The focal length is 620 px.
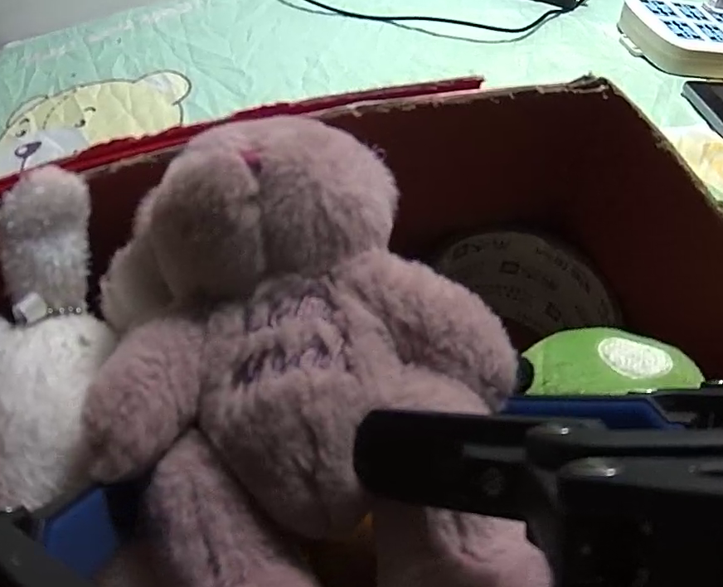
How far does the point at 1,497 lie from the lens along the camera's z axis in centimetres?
12.5

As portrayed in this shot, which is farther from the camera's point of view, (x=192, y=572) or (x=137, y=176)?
(x=137, y=176)

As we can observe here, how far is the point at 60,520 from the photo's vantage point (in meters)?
0.098

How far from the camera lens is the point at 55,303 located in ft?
0.505

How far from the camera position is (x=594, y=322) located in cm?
24.7

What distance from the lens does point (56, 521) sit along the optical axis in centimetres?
9.7

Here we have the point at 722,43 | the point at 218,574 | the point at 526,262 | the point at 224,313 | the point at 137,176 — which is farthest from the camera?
the point at 722,43

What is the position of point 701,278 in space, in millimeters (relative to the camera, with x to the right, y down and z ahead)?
(114, -6, 186)

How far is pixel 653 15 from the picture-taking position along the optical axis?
468 millimetres

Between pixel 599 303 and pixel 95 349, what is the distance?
0.627 feet

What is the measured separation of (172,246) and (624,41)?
497mm

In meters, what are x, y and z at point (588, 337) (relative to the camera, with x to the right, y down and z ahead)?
(0.067, 0.012, 0.173)

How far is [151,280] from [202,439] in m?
0.046

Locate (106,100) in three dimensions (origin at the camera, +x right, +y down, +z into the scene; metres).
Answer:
(-0.185, -0.144, 0.411)

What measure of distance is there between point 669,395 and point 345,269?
0.081 m

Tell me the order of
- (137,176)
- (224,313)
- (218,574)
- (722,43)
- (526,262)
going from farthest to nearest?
1. (722,43)
2. (526,262)
3. (137,176)
4. (224,313)
5. (218,574)

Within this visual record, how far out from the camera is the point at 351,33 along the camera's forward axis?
1.549ft

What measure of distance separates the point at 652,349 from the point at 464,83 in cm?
10.8

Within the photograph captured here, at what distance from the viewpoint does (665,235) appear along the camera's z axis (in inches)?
7.89

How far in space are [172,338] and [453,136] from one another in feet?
0.405

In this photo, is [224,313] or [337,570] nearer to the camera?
[337,570]

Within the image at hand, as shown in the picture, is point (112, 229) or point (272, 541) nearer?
point (272, 541)

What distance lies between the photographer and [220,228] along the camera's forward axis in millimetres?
142
